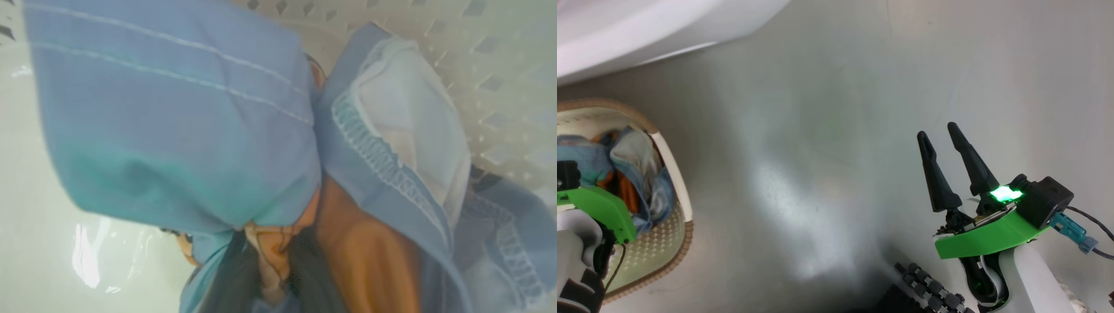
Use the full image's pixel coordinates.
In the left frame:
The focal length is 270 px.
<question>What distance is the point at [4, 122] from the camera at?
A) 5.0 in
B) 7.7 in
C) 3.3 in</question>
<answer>A</answer>
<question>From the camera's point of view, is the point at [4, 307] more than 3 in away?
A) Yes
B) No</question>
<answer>A</answer>
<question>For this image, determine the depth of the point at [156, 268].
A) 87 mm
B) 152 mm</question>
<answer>B</answer>
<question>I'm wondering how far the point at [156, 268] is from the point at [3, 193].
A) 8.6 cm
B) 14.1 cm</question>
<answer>A</answer>
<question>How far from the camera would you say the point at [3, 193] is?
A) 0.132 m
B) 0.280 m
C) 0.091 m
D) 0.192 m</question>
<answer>A</answer>
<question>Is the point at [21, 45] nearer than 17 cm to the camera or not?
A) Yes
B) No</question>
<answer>A</answer>
